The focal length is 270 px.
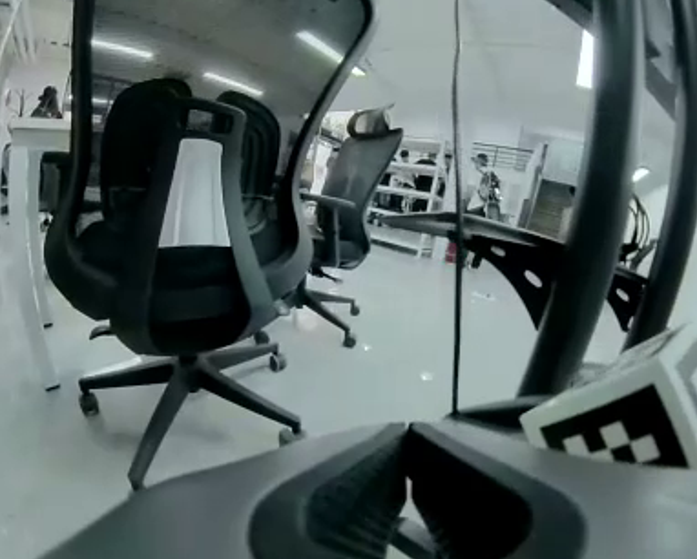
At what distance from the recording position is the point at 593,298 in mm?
179

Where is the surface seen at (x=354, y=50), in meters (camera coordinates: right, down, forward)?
(-0.005, -0.437, 0.444)

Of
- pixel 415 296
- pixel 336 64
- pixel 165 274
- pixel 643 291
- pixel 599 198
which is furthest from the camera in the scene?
pixel 415 296

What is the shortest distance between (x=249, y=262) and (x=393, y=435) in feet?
1.351

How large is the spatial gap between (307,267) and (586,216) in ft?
1.607

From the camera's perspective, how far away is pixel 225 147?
1.240 ft

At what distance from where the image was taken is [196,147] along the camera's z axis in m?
0.354

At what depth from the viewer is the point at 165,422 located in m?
0.546

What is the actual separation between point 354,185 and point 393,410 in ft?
3.145

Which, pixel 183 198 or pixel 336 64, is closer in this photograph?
pixel 183 198

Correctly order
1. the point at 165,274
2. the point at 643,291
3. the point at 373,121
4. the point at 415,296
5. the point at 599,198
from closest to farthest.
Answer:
the point at 599,198
the point at 643,291
the point at 165,274
the point at 373,121
the point at 415,296

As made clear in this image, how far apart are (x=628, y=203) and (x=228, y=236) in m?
0.495

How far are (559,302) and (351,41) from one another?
569 millimetres

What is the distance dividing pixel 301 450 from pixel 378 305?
1633 millimetres

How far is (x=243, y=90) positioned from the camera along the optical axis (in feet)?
1.344

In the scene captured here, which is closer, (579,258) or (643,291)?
(579,258)

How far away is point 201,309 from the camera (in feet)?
1.418

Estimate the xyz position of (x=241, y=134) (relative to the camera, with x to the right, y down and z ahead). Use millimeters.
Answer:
(-164, -214, 385)

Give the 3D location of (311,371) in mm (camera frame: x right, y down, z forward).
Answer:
(-142, 333, 983)

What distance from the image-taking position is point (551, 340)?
20.5 cm

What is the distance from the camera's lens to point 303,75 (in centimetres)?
44.4

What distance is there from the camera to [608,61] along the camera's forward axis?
13.8 centimetres

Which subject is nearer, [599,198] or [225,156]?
[599,198]
